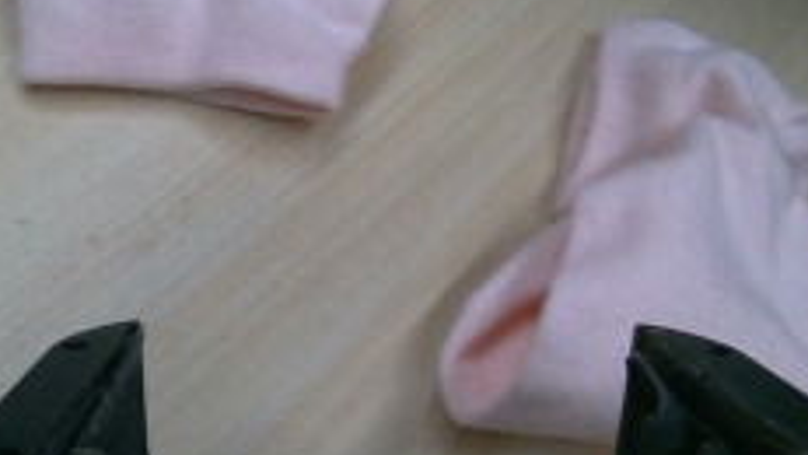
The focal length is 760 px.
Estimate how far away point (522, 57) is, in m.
0.188
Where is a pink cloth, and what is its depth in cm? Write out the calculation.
Position in the image: (218, 8)
Edges: (19, 15), (376, 15)
Apparent size = 376 - 19 = 357 px
Actual size: about 7.1 cm
Distance from the camera = focal length * actual size / apparent size = 760 * 7.1 / 357 = 15.1 cm
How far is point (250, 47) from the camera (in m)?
0.149
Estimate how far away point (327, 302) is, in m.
0.147
